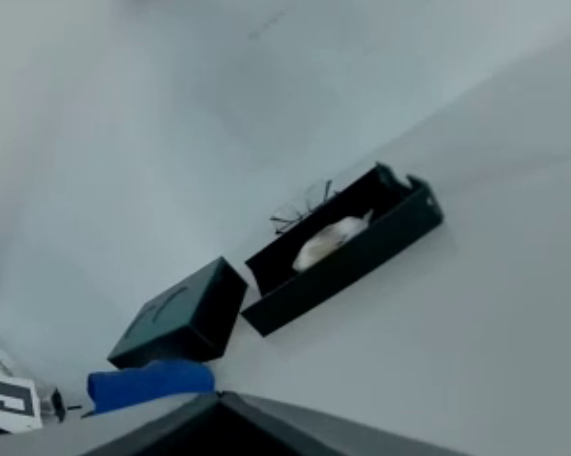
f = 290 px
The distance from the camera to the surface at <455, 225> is 280 mm.
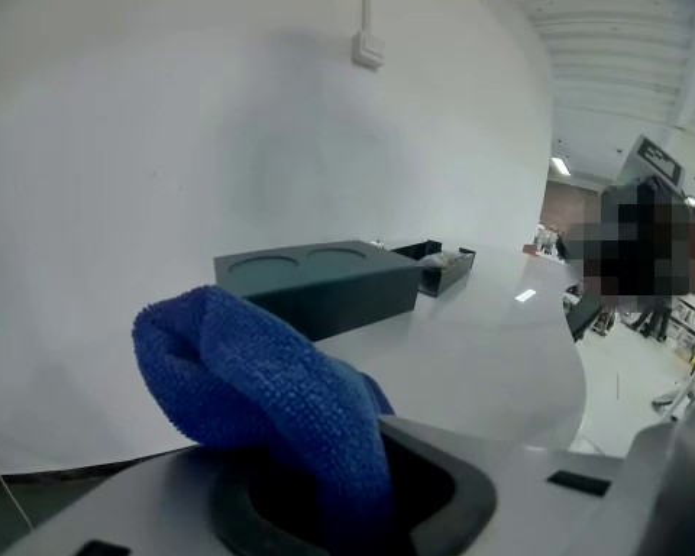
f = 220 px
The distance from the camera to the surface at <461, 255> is 441 mm.
